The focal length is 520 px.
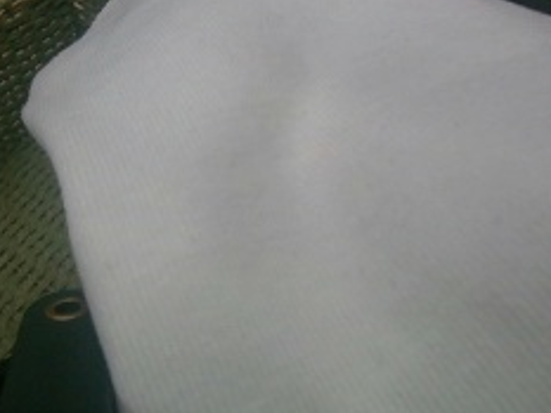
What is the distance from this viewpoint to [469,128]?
0.215ft

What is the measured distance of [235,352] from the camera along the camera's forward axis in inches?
2.36

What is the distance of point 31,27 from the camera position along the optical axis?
0.388m

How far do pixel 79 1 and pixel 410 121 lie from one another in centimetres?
41.3

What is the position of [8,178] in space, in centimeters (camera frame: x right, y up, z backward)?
(-21.8, 2.3, -40.6)

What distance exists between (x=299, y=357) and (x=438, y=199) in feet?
0.082

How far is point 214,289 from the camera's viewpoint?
6.1 cm

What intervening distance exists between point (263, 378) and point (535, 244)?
0.112 ft

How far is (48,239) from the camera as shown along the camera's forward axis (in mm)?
372

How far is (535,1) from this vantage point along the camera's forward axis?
62.62 inches

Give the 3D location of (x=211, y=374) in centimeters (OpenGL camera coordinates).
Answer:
(-0.7, -1.9, -6.0)

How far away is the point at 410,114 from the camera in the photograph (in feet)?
0.223

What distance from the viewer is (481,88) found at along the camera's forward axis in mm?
69
